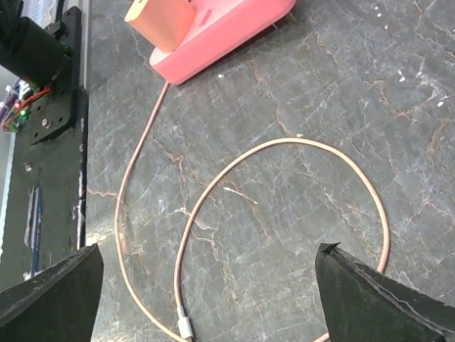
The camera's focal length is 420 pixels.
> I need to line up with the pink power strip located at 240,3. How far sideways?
Best guess: 0.022 metres to the right.
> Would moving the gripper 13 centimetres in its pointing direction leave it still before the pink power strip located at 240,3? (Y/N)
Y
